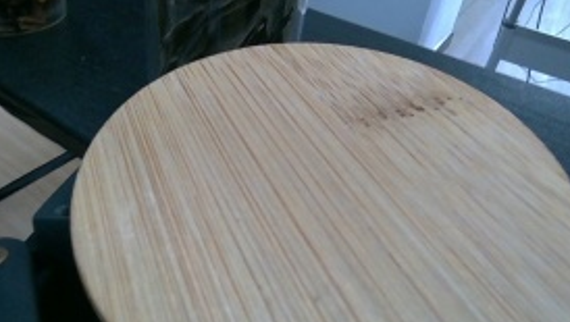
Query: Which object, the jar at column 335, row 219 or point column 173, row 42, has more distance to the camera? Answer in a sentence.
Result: Ranking the jar at column 335, row 219 and point column 173, row 42 by depth, the farther comes out as point column 173, row 42.
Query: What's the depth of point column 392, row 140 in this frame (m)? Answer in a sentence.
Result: In this image, the depth of point column 392, row 140 is roughly 0.080 meters.
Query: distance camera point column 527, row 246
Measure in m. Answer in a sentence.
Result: The distance between the lens and point column 527, row 246 is 0.067 meters.
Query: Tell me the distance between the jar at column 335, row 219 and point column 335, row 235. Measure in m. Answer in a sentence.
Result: Between the jar at column 335, row 219 and point column 335, row 235, the distance is 0.003 meters.
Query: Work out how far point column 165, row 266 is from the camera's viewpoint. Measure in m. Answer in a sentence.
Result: The z-distance from the camera to point column 165, row 266 is 0.062 meters.
